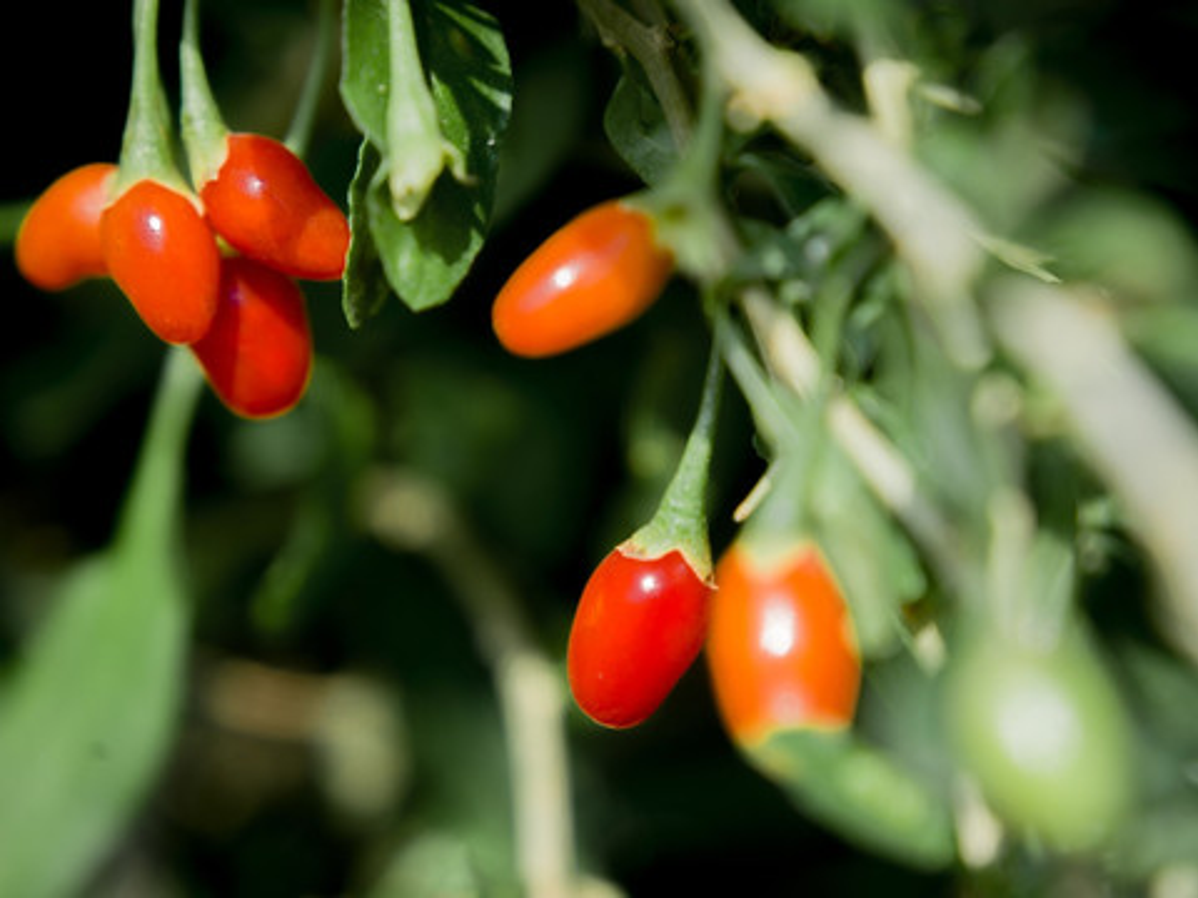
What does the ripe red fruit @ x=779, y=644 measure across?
1.2 cm
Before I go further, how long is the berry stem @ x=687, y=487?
2.1 cm
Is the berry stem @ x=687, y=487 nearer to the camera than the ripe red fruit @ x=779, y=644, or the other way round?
The ripe red fruit
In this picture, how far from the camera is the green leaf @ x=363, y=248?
24.4 cm
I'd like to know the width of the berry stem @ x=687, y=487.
0.3 cm
